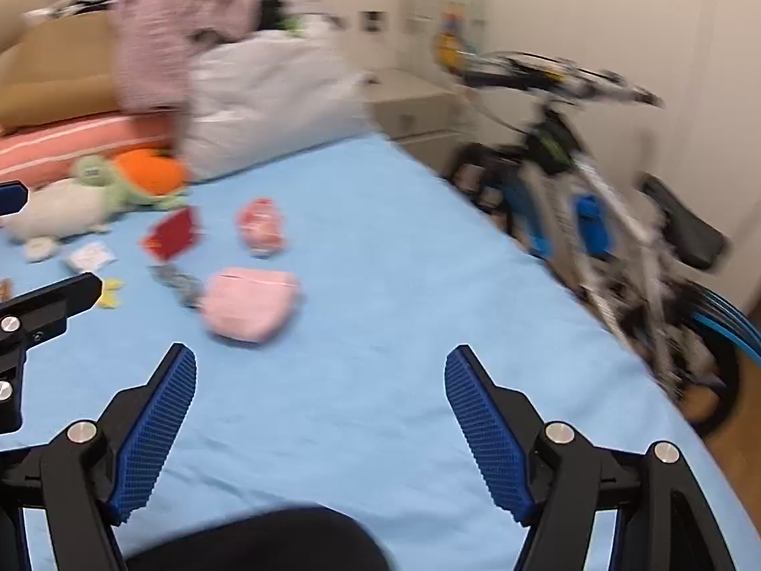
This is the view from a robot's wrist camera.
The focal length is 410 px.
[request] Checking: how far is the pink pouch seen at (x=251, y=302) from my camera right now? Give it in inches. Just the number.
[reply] 20.8
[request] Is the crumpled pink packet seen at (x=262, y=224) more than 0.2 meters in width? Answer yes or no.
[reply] no
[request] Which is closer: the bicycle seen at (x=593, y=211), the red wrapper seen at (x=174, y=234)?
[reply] red wrapper
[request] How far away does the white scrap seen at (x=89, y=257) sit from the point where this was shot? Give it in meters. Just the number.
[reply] 0.694
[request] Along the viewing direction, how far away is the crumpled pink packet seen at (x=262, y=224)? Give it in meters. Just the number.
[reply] 0.669
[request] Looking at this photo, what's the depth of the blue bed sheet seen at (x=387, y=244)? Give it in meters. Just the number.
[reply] 0.698
